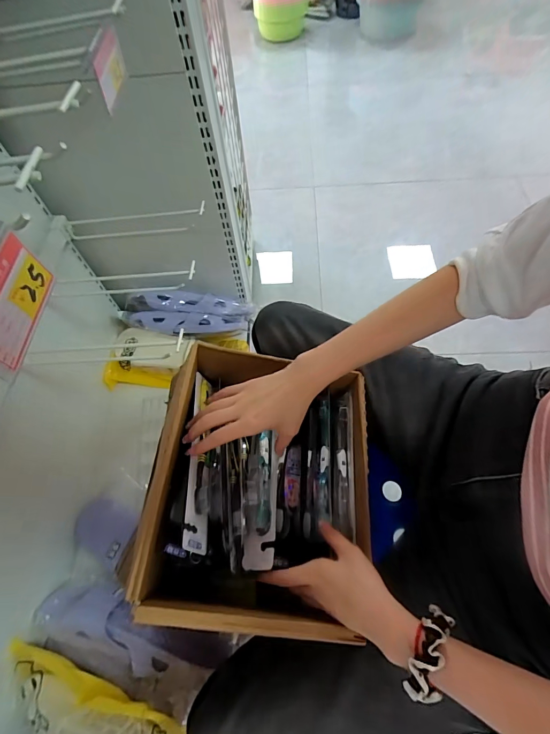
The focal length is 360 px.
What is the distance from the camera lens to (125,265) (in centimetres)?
92.9

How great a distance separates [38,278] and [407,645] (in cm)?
38.6

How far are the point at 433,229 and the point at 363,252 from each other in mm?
329

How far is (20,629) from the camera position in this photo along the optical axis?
640 mm

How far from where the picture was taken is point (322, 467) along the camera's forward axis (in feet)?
1.556

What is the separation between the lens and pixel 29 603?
0.668 metres

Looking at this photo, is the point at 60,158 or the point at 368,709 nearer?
the point at 368,709

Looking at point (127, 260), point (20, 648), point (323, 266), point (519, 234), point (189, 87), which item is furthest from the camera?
point (323, 266)

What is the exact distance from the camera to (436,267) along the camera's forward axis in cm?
140.3

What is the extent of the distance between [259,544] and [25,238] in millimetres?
700

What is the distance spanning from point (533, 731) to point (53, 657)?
26.92 inches

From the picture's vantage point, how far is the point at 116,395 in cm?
89.4

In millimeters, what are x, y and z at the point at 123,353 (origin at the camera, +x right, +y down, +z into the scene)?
(-381, -33, 904)

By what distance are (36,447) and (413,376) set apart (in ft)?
2.436

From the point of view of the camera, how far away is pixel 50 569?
0.717 m

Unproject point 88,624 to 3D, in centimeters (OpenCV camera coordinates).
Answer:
(-32.8, 45.1, 62.9)

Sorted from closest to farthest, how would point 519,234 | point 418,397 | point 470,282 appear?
point 519,234, point 470,282, point 418,397

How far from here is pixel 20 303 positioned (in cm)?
21.0

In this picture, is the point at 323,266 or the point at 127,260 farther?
the point at 323,266

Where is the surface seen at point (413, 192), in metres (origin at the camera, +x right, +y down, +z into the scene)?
(0.594, -0.745, 1.536)

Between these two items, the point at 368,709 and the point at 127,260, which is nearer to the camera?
the point at 368,709

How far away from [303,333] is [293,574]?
334mm

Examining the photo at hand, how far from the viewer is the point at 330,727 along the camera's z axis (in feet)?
1.141
